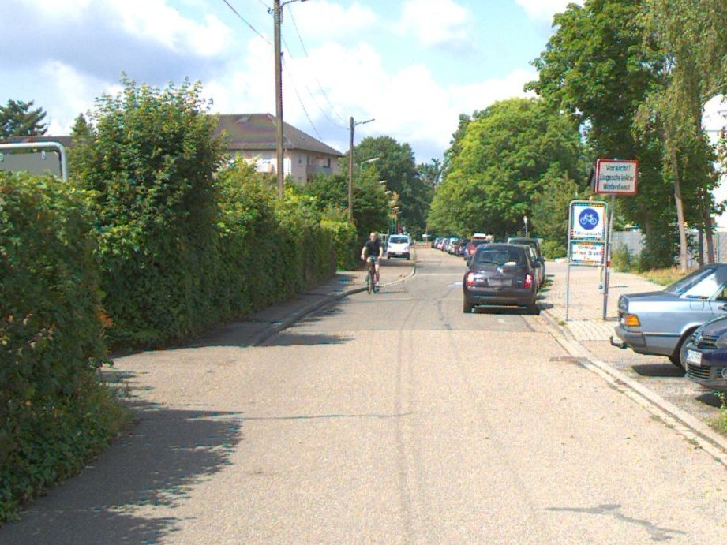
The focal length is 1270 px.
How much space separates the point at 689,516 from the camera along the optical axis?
290 inches

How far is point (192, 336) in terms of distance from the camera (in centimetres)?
1967

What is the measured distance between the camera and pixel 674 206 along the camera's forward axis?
163 feet

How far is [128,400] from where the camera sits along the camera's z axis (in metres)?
12.3

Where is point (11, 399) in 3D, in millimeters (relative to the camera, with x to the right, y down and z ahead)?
(-1943, 669, 7237)

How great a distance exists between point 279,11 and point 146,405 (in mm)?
21227

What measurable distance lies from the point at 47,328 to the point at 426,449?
2985mm

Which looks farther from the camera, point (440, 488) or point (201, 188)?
point (201, 188)

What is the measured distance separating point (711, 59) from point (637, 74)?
22.6 m

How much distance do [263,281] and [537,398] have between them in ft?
51.3

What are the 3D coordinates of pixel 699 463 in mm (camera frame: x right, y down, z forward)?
(2442, 1325, 9157)

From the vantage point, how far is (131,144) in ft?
59.5

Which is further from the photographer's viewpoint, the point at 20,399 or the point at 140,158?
the point at 140,158

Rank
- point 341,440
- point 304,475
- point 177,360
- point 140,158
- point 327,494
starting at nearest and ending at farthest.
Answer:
point 327,494
point 304,475
point 341,440
point 177,360
point 140,158

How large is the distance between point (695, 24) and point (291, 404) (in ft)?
51.1

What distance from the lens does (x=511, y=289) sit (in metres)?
28.0

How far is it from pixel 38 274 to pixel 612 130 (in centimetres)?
4419

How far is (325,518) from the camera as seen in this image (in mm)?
7241

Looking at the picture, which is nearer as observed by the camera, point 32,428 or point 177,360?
point 32,428

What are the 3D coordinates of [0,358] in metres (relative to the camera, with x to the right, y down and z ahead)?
(-2.04, 0.46, 7.37)

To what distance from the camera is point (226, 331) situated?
2069 cm

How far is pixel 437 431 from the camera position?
10.6 meters

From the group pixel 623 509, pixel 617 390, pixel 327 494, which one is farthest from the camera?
pixel 617 390
